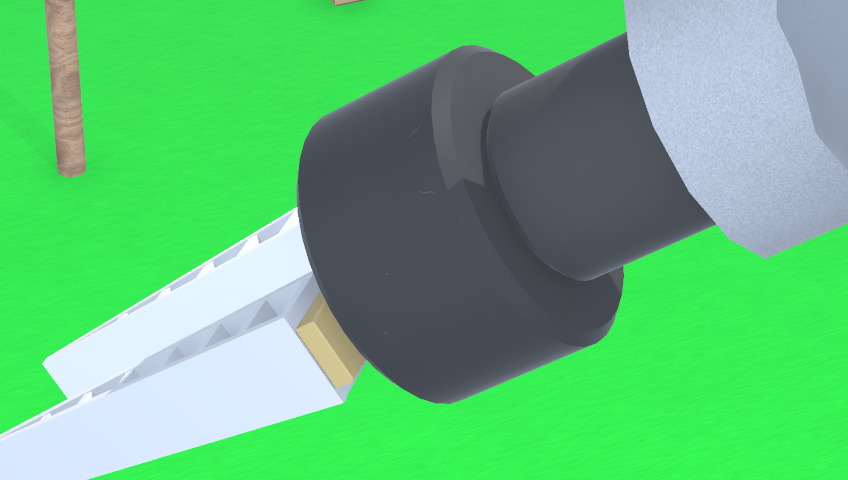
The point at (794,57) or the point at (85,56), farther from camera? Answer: The point at (85,56) is deeper.
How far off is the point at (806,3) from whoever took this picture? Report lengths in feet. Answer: 1.7 ft.
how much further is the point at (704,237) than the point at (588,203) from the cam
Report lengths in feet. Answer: It's 5.7 ft farther away.
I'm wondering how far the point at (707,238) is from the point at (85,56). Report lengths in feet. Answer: Around 2.3 ft.
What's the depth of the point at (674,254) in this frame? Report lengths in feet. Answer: The depth is 7.5 ft.
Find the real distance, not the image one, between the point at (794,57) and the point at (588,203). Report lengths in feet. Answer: The distance is about 0.2 ft.
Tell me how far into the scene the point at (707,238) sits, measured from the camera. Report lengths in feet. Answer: About 7.6 ft from the camera.
